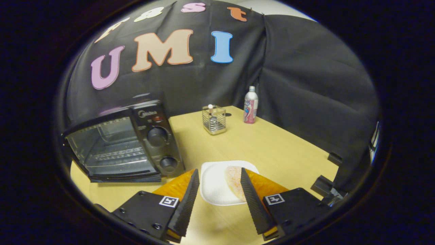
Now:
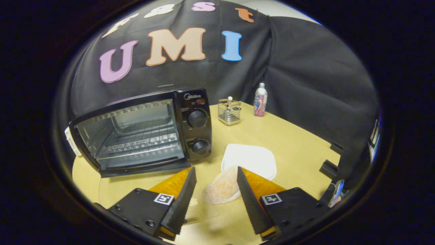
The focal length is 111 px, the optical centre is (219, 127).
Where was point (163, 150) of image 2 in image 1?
[138, 163]
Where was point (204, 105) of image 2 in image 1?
[161, 123]
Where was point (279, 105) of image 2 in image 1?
[274, 109]
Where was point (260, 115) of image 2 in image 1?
[251, 122]
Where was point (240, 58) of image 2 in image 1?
[231, 59]
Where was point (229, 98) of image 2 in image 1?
[210, 106]
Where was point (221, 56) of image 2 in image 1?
[210, 58]
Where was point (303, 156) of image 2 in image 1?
[294, 172]
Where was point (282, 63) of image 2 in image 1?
[277, 63]
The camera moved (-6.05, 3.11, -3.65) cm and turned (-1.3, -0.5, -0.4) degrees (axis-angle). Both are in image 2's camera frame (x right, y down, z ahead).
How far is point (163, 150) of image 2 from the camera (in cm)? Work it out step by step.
Match in image 1: (138, 163)
Lens distortion: too large to triangulate
Estimated depth: about 24.6 cm
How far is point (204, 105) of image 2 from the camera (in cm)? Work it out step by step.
Match in image 1: (161, 123)
Lens distortion: too large to triangulate
Estimated depth: about 19.7 cm
